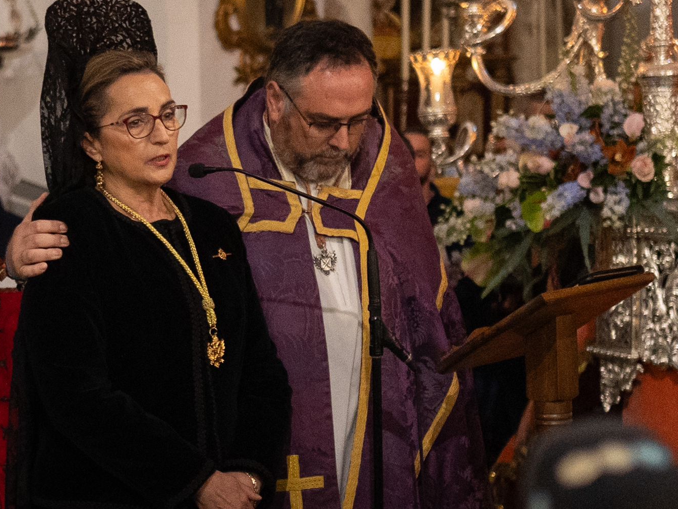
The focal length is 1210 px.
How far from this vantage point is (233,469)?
2782mm

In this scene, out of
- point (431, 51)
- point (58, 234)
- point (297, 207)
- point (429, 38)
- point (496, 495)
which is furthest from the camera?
point (429, 38)

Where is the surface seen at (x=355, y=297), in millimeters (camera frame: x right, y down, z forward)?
(46, 116, 3321)

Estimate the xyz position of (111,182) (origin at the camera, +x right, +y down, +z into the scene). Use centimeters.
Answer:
(-53, -17, 284)

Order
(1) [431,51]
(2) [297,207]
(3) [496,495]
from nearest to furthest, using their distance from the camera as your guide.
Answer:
(2) [297,207]
(3) [496,495]
(1) [431,51]

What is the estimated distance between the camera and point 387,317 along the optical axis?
10.9ft

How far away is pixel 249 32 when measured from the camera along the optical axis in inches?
272

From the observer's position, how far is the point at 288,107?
327 cm

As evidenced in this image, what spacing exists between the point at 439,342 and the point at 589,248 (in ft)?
3.62

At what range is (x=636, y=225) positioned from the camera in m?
4.13

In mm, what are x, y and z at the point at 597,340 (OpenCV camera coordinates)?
(929, 308, 4317)

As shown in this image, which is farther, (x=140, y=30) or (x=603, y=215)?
(x=603, y=215)

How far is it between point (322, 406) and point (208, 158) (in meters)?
0.75

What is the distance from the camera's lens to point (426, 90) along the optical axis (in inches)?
235

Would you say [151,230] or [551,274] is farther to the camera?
[551,274]

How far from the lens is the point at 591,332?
436 cm

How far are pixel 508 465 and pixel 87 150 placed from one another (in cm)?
195

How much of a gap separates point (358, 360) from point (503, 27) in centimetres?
231

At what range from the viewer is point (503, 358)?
3.18 meters

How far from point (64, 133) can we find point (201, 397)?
676mm

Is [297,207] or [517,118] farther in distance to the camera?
[517,118]

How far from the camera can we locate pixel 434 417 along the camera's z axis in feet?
11.2

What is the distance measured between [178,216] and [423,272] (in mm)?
842
